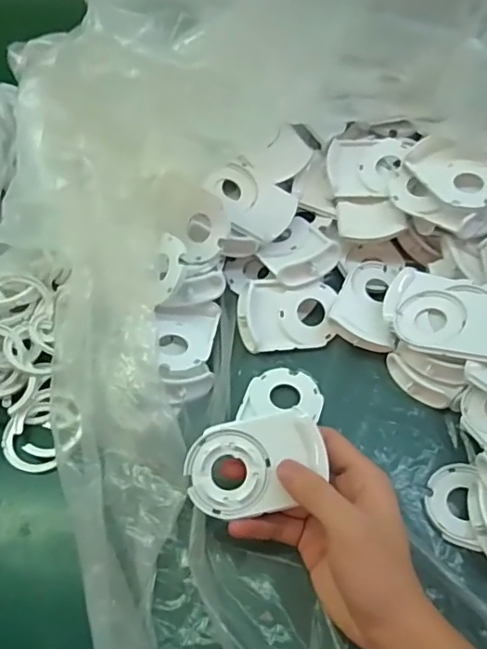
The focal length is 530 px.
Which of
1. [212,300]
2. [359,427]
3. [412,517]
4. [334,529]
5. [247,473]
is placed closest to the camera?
[334,529]

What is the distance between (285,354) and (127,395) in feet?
0.438

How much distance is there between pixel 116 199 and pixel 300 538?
257 mm

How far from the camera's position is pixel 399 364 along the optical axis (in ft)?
1.337

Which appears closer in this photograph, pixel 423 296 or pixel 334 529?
pixel 334 529

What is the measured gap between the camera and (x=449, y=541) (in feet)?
1.126

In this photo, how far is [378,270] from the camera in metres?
0.460

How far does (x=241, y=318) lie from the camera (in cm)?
42.8

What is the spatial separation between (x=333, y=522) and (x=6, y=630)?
0.689ft

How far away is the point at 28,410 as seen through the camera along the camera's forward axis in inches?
15.54

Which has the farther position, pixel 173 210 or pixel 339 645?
pixel 173 210

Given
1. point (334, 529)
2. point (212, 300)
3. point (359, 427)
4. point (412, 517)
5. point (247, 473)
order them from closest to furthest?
point (334, 529) < point (247, 473) < point (412, 517) < point (359, 427) < point (212, 300)

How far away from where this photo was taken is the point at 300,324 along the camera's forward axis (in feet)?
1.414

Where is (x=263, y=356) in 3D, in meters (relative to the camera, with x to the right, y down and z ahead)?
(0.017, 0.026, 0.428)

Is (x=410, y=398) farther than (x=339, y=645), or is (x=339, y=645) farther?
(x=410, y=398)

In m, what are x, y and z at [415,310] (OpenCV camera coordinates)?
(0.133, -0.010, 0.406)

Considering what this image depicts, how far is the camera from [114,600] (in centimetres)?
31.0

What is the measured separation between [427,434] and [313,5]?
32.8 centimetres

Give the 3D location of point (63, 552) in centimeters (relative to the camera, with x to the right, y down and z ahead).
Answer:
(-11.6, 14.8, 34.4)

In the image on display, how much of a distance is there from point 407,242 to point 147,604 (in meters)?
0.358

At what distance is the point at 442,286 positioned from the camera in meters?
0.414

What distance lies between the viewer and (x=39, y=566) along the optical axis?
339 millimetres

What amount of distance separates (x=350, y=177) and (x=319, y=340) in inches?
5.90
